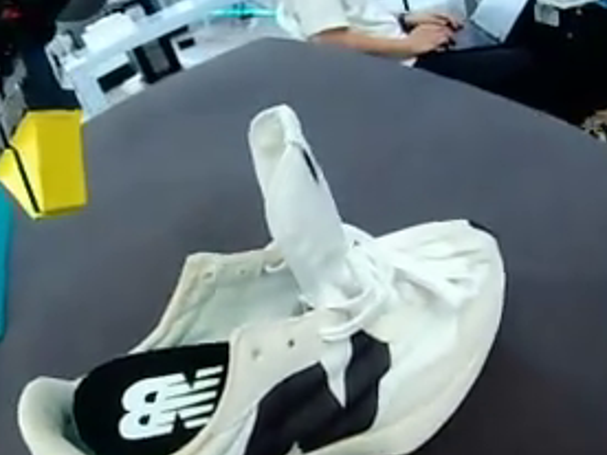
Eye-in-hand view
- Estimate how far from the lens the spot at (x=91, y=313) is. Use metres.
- about 0.395 m
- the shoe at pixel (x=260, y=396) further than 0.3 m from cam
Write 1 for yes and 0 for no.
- 0
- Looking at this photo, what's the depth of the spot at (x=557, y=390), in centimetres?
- about 23.9 cm
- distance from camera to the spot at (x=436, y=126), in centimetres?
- about 50.9 cm
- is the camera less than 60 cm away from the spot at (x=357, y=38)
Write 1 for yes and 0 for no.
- 0
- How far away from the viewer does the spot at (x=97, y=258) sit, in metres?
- about 0.469 m
